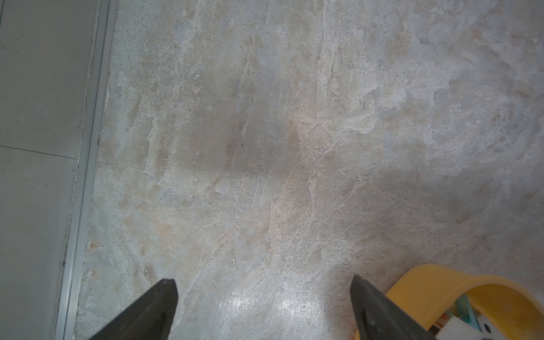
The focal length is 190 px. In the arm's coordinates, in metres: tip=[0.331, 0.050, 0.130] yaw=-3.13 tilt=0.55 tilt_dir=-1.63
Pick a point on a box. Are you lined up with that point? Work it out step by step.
Box: pixel (426, 281)
Where the gripper would land: (261, 233)
Gap right in the picture ≈ 0.154 m
Gap up in the picture ≈ -0.035 m
Picture right, in the arm's axes = (cos(yaw), sin(yaw)) = (cos(-3.13), sin(-3.13)) = (-1.000, -0.012)
Picture up, in the arm's axes = (-sin(yaw), cos(yaw)) = (0.012, -1.000)
Move = gap right × picture right + gap up × picture up = 0.154 × (-1.000, -0.012) + (-0.035) × (0.012, -1.000) = (-0.154, 0.033) m
New position = tip + move = (0.331, 0.050) + (-0.154, 0.033) = (0.177, 0.083) m
Distance to move = √((-0.154)² + 0.033²) = 0.157 m
Lined up (within 0.02 m)? 0.157 ≥ 0.02, so no
